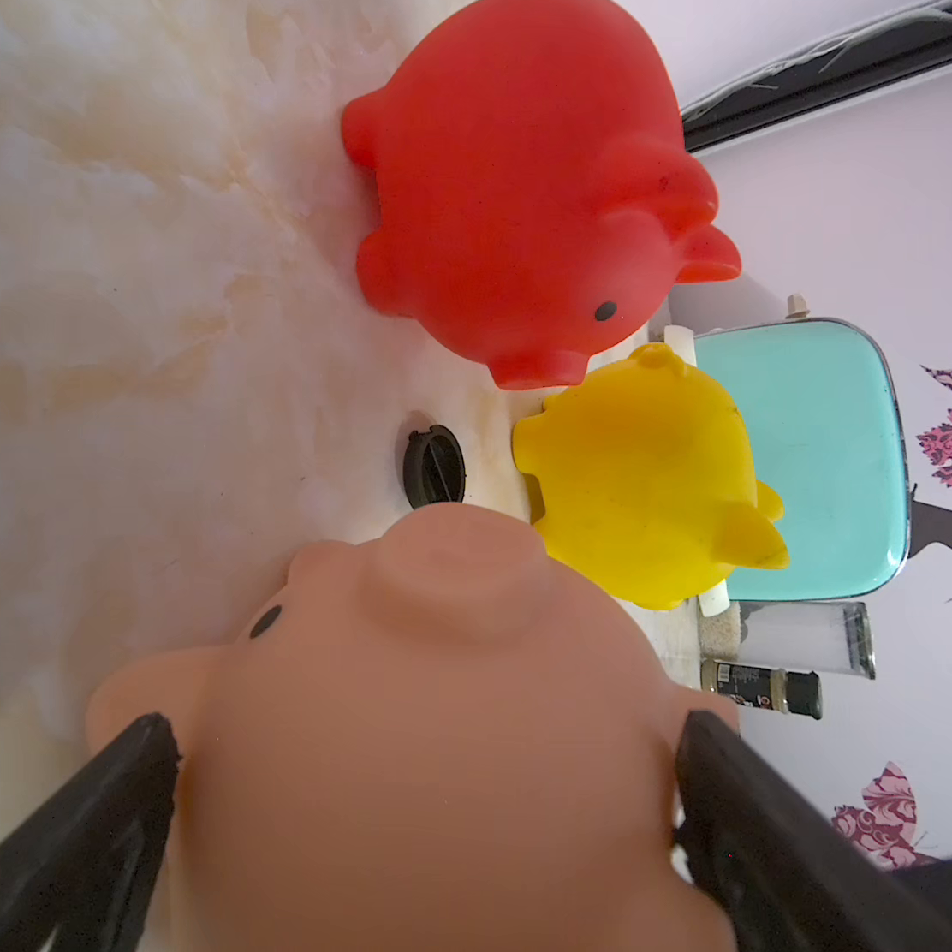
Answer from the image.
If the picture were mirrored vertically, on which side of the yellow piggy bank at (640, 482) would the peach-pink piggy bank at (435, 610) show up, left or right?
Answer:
left
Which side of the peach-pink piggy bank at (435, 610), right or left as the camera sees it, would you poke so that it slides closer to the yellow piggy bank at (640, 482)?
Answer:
left
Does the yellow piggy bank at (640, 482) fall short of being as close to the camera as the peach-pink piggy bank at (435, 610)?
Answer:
yes
